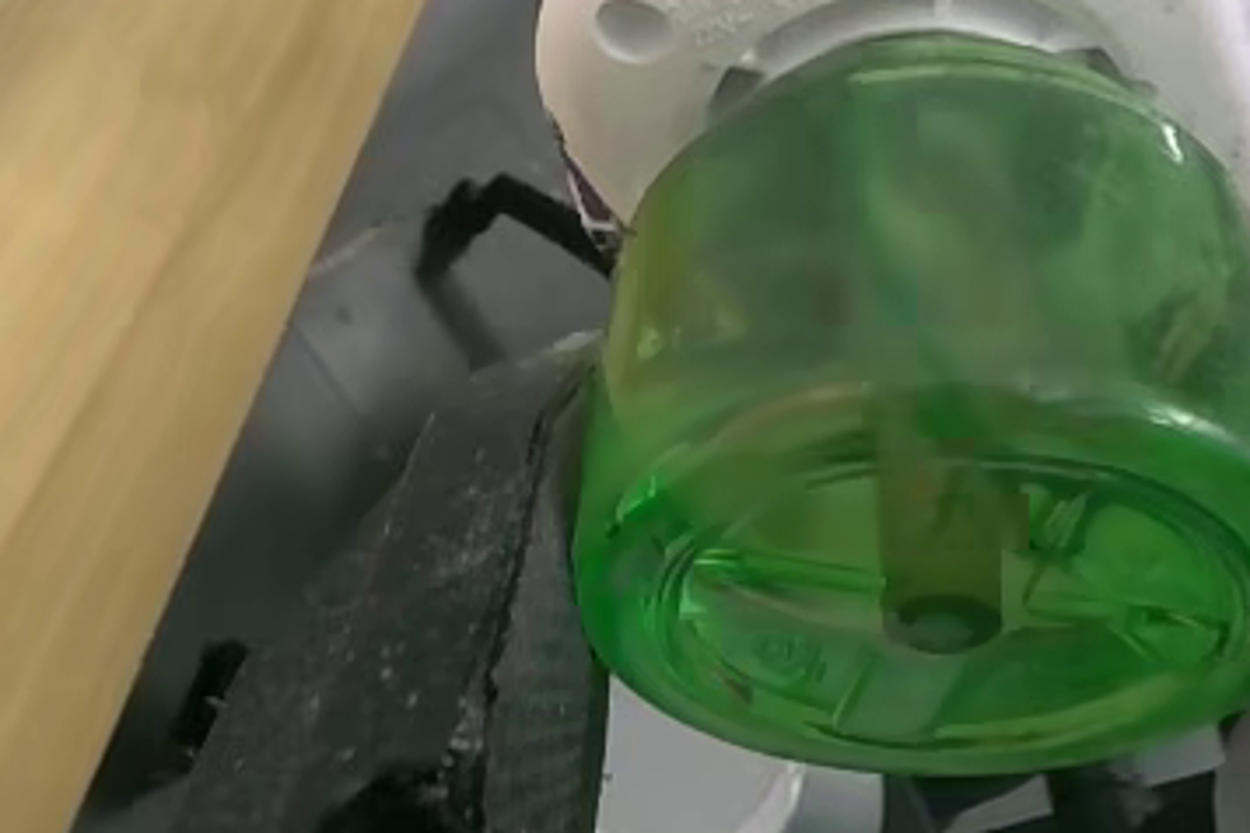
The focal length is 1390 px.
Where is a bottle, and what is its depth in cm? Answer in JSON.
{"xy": [947, 425], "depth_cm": 6.7}
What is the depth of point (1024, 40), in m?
0.096
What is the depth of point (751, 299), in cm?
7.7
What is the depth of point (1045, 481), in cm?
7.0
